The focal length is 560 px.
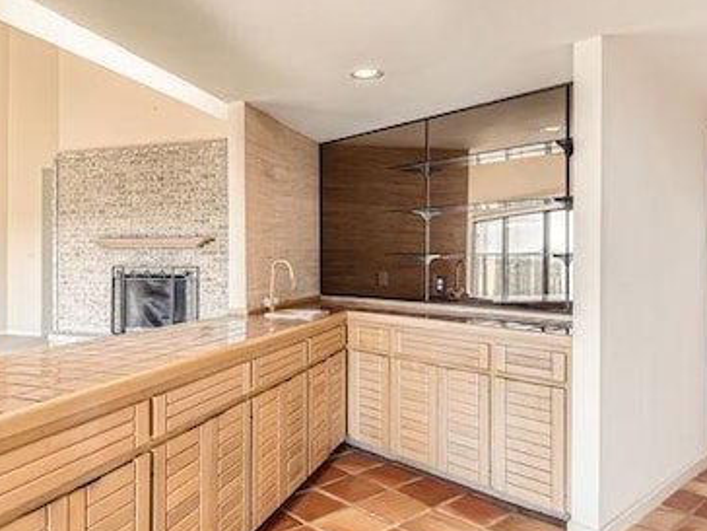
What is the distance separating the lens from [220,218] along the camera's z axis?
6313 mm

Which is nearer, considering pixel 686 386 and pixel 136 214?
pixel 686 386

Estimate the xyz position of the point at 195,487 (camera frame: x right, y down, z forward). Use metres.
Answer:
(-0.58, 0.80, 2.02)

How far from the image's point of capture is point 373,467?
341 centimetres

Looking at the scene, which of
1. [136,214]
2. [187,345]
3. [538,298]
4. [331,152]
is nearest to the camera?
[187,345]

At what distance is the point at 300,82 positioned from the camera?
3092mm

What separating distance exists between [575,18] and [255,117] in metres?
2.03

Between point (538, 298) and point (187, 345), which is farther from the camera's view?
point (538, 298)

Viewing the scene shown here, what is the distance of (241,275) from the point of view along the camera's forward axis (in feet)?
11.5

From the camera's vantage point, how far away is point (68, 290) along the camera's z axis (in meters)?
7.03

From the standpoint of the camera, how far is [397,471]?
3.36m

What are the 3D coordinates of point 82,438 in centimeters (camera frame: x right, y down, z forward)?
(-74, 47, 148)

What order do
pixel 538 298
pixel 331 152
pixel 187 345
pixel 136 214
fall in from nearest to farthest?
pixel 187 345 < pixel 538 298 < pixel 331 152 < pixel 136 214

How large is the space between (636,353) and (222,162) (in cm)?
483

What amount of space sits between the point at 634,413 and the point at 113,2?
2908 mm

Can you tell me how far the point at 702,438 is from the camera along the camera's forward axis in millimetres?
3506

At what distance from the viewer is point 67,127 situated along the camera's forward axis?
703 cm

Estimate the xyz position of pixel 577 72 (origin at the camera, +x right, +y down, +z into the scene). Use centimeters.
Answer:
(100, -87, 256)

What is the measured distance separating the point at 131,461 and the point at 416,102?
8.77 feet

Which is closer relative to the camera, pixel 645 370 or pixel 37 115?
pixel 645 370

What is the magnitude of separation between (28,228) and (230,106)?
18.3 feet

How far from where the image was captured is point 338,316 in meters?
3.46

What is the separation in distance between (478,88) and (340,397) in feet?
6.64
